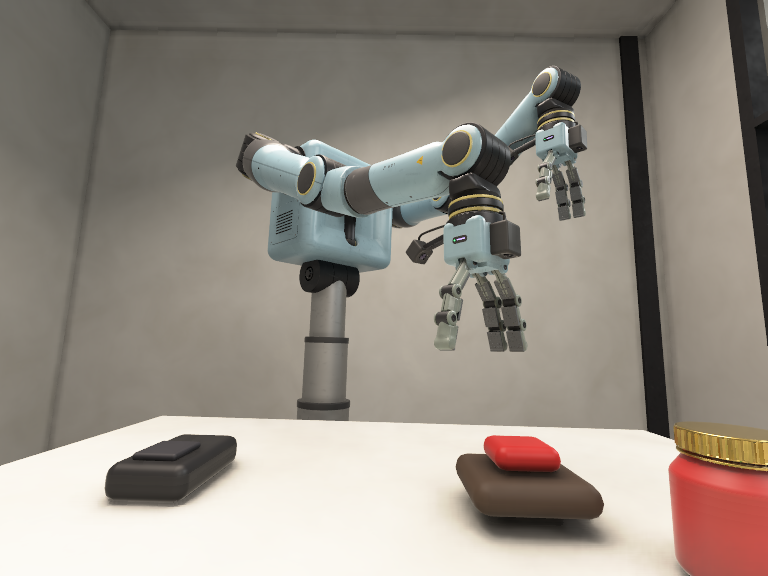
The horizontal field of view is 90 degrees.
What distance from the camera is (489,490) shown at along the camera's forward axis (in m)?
0.319

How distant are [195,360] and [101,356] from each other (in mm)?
558

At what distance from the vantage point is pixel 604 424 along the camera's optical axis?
2.170m

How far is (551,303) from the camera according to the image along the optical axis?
2276mm

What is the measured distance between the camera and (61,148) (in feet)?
7.283

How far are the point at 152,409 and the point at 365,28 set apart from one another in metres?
2.710

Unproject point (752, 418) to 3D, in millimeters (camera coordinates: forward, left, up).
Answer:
(1722, -1659, -587)

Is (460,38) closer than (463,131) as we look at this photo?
No

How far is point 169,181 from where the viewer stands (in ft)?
7.914

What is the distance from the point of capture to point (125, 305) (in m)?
2.296

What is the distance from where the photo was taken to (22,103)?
1.980 metres

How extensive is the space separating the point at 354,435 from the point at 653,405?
2217 mm

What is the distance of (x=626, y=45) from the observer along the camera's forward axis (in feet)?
8.217

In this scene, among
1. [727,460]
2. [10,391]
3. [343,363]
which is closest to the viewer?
[727,460]

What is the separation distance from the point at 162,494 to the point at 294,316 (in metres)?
1.945

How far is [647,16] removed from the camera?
2.365 meters

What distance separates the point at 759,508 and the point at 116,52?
3.514 meters

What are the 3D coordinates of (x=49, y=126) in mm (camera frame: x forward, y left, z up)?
(2139, 1870, 903)

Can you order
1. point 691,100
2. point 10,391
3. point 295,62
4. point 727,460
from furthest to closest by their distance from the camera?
1. point 295,62
2. point 691,100
3. point 10,391
4. point 727,460

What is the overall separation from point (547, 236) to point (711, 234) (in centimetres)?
78.0

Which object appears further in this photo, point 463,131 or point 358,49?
point 358,49

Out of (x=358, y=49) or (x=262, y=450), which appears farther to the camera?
(x=358, y=49)

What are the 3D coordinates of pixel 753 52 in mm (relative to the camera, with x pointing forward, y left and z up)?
(1649, -1592, 1015)
